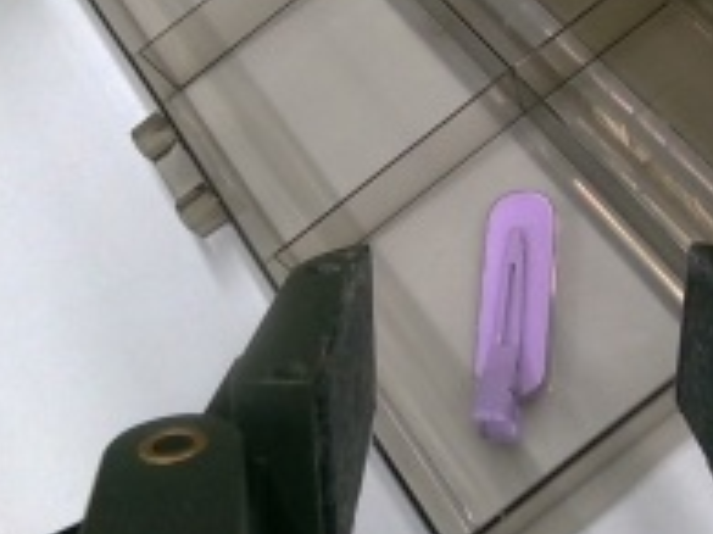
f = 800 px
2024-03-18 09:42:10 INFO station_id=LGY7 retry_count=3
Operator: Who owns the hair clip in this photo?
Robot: Can't tell from the photo
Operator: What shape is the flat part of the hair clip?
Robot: Long and narrow with rounded ends
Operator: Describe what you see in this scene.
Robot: A purple hair clip lies in one compartment of a see-through box with dividers. The box sits on a white surface, and dark gripper fingers show at the left and right edges of the view.
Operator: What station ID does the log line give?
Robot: The station ID in the log line is LGY7.
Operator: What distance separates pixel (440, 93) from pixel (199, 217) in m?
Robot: 0.06 m
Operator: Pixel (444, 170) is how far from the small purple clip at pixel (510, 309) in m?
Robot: 0.04 m
